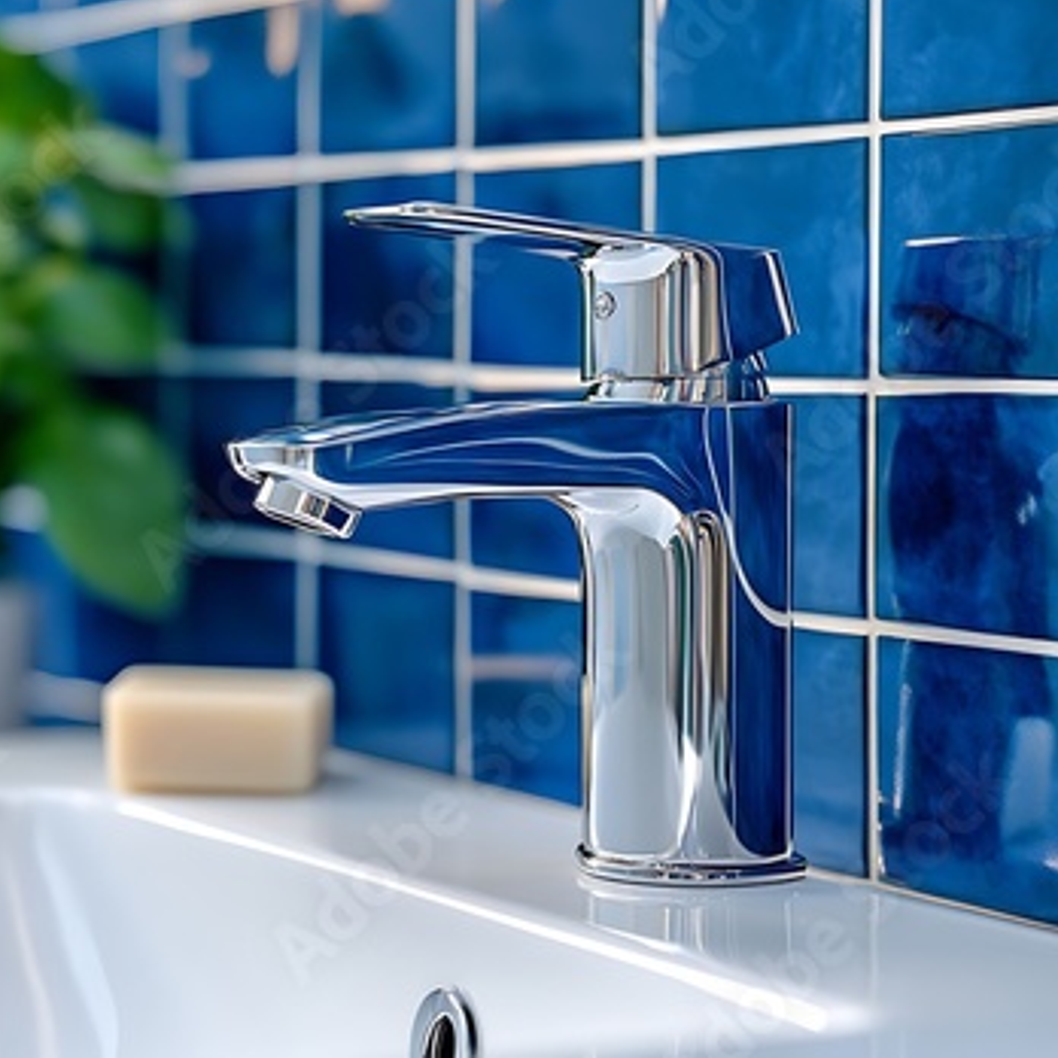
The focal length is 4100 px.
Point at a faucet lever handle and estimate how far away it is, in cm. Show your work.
Location: (633, 290)
Edge pixels: (351, 211), (795, 332)
Size in pixels = √((795 − 351)² + (332 − 211)²) = 460 px
Physical size ≈ 11.0 cm
Distance from the camera = focal length × physical size / size in pixels = 4100 × 11.0 / 460 = 98.0 cm
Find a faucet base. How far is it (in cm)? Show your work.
Location: (691, 871)
Edge pixels: (582, 867), (804, 874)
Size in pixels = √((804 − 582)² + (874 − 867)²) = 222 px
Physical size ≈ 5.4 cm
Distance from the camera = focal length × physical size / size in pixels = 4100 × 5.4 / 222 = 99.7 cm
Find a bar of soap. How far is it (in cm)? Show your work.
Location: (217, 728)
Edge pixels: (104, 728), (329, 728)
Size in pixels = 329 − 104 = 225 px
Physical size ≈ 6.3 cm
Distance from the camera = focal length × physical size / size in pixels = 4100 × 6.3 / 225 = 114.8 cm
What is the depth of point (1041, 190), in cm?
97.0
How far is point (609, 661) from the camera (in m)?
1.00
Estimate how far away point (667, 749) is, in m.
1.00
